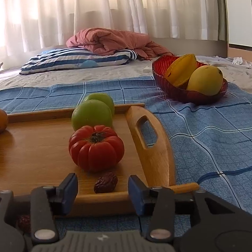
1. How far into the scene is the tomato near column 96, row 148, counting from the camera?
Roughly 21.2 cm from the viewpoint.
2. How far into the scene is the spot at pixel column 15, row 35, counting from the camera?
Roughly 142.5 cm from the viewpoint.
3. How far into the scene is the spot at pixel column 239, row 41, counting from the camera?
Roughly 128.8 cm from the viewpoint.
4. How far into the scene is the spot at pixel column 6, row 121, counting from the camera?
Roughly 32.9 cm from the viewpoint.
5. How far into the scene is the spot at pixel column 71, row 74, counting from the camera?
Roughly 94.7 cm from the viewpoint.
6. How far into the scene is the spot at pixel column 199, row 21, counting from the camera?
Roughly 155.0 cm from the viewpoint.
